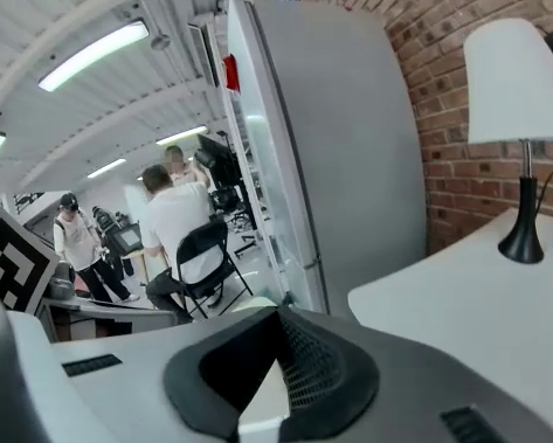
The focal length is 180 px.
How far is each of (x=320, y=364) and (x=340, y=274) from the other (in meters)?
0.501

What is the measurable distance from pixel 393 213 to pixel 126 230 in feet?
6.047

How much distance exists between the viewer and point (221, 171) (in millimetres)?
2160

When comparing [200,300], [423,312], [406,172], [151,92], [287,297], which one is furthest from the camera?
[151,92]

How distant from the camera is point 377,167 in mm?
479

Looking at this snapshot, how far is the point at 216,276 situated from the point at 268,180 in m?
0.869

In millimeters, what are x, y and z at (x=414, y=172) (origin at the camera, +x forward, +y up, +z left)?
(517, 171, -484)

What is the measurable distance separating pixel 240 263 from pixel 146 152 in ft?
12.013

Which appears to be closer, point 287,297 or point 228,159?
point 287,297

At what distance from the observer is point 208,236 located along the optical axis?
107.9 cm

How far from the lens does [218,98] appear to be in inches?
112.23

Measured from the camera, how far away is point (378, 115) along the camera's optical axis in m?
0.449

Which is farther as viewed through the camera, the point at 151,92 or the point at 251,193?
the point at 151,92

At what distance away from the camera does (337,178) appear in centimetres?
45.8

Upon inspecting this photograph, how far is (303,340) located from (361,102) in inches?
23.21

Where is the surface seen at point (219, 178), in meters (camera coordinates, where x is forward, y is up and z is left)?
(2.088, 0.533, 0.706)

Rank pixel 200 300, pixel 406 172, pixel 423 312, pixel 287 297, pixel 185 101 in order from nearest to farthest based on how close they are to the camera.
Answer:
pixel 423 312 → pixel 406 172 → pixel 287 297 → pixel 200 300 → pixel 185 101

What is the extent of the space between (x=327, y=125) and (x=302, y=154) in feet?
0.368

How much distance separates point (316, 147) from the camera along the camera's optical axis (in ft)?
1.411

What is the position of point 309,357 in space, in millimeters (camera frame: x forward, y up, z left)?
(72, -64, -16)

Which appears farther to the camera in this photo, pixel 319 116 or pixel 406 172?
pixel 406 172

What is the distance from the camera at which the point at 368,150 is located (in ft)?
1.519

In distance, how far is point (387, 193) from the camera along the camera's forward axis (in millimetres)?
504
